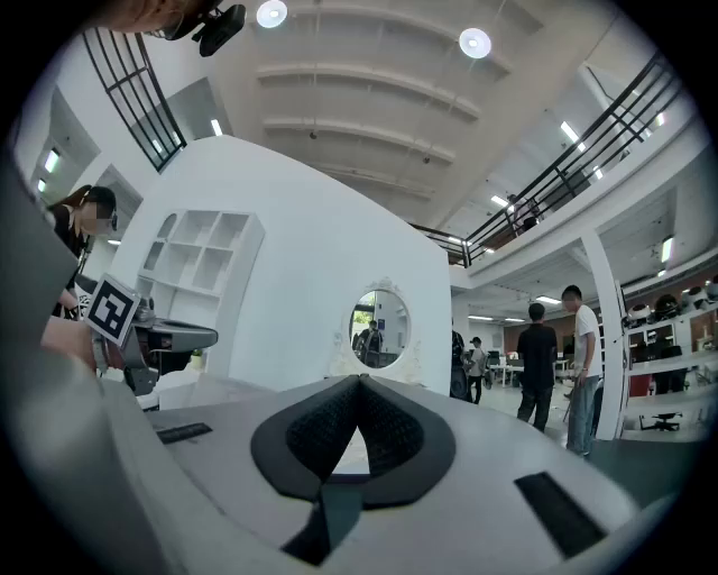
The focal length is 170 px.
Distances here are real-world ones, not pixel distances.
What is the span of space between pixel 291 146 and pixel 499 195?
608.0 centimetres

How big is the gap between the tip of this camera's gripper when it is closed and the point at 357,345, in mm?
1090

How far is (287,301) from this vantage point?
1.143 meters

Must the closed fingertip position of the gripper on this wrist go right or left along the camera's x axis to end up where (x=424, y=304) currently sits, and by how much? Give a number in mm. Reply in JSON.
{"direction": "right", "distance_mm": 541}

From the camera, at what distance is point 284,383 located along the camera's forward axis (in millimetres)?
971

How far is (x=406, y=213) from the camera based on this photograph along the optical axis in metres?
5.737

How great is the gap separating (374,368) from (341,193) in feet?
5.173

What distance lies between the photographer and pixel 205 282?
3.059 ft

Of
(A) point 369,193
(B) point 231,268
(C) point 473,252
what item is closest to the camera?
(B) point 231,268

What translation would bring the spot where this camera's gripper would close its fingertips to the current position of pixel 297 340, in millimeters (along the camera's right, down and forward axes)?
(-406, 313, 966)

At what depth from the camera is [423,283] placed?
1.400 meters

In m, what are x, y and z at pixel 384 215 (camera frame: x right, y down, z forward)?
(0.242, -0.696, 1.576)

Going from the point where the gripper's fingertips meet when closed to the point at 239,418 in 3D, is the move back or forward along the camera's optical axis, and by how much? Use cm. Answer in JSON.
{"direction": "back", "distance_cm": 5.6}

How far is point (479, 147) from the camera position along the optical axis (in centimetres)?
311.9

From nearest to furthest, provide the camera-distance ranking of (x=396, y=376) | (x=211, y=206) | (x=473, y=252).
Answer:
(x=396, y=376)
(x=211, y=206)
(x=473, y=252)

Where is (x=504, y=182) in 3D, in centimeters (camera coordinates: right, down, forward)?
(386.5, -277.1, 328.0)

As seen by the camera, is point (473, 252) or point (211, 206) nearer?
point (211, 206)

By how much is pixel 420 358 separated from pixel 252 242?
1511 millimetres

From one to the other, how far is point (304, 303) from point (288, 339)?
269mm

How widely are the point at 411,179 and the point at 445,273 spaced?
15.979ft

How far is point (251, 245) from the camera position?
111.0 centimetres

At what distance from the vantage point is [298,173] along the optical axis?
1549 millimetres

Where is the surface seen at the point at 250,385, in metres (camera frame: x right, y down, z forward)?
(-0.721, 0.660, 0.918)

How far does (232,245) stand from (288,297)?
0.655 m

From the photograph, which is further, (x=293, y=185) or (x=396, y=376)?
(x=293, y=185)

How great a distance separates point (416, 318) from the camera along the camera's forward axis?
122.8cm

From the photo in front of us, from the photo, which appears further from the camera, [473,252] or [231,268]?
[473,252]
